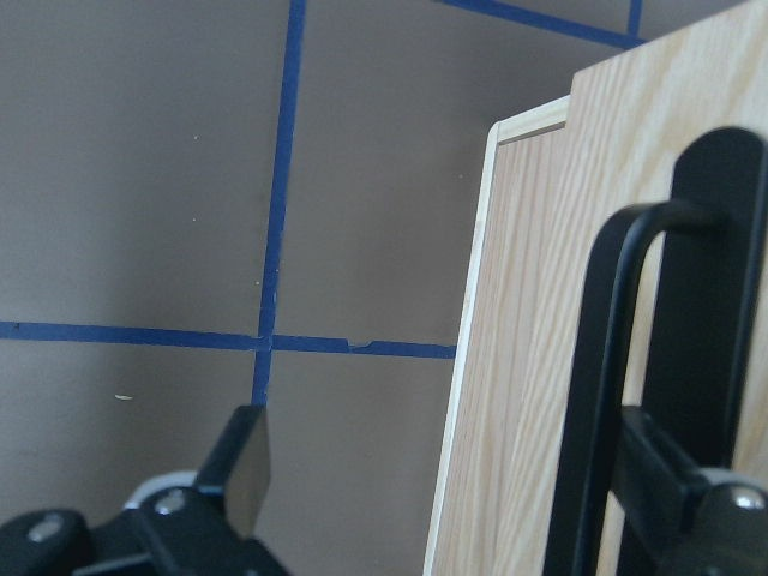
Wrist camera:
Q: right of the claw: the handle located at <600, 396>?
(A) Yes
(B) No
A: (A)
